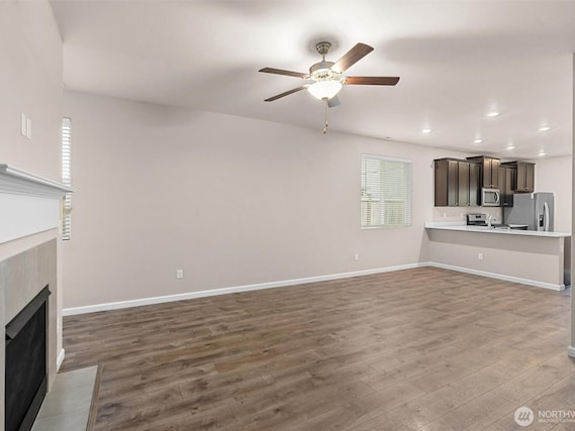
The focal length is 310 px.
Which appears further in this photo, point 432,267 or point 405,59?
point 432,267

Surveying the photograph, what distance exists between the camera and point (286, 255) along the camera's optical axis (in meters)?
5.17

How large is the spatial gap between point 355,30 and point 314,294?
136 inches

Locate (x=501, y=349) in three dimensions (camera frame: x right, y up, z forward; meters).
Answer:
(1.94, -1.22, 2.85)

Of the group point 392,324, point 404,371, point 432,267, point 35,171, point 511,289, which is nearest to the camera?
point 35,171

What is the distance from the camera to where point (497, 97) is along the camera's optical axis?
12.6ft

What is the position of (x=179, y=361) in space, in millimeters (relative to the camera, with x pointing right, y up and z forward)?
(-913, -1237, 2620)

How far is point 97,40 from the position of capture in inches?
99.8

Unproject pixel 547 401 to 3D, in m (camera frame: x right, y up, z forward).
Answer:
(1.72, -1.23, 2.09)

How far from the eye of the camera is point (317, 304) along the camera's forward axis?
13.7ft

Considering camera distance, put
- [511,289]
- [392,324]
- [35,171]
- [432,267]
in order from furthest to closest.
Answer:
[432,267]
[511,289]
[392,324]
[35,171]

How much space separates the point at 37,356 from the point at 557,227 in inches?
423

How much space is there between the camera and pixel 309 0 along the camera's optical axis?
2.06 m

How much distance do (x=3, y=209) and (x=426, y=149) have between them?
7235mm

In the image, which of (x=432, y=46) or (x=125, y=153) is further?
(x=125, y=153)

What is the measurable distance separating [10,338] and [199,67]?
2.63 meters

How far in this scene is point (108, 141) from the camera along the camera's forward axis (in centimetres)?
387

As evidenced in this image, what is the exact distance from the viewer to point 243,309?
13.0 ft

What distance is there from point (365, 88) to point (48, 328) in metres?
3.67

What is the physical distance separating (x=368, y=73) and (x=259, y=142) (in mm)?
2178

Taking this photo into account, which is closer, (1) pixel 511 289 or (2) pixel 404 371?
(2) pixel 404 371

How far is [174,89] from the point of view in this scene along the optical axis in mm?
3608

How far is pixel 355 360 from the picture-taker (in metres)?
2.64
